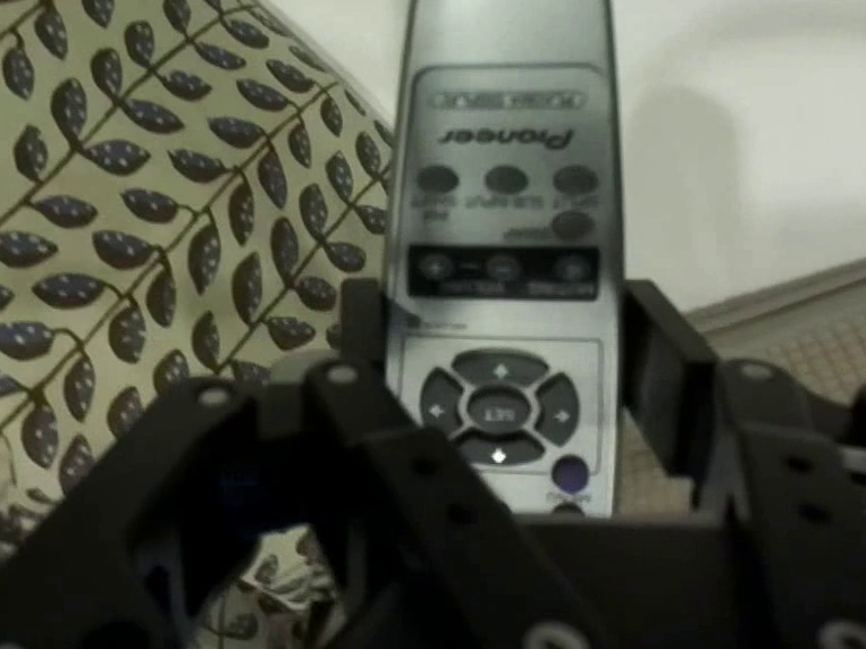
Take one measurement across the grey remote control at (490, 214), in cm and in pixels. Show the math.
Real size ≈ 4.2 cm
Opposite edges: (389, 211), (622, 218)
Apparent size = √((622 − 389)² + (218 − 211)²) = 233 px
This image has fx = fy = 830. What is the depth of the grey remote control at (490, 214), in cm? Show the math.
Depth = focal length × real size ÷ apparent size = 830 × 4.2 ÷ 233 = 15.0 cm
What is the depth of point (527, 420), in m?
0.160
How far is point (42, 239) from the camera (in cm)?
27.0
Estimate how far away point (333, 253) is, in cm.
31.1
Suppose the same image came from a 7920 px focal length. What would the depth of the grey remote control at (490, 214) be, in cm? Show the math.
Depth = focal length × real size ÷ apparent size = 7920 × 4.2 ÷ 233 = 142.8 cm
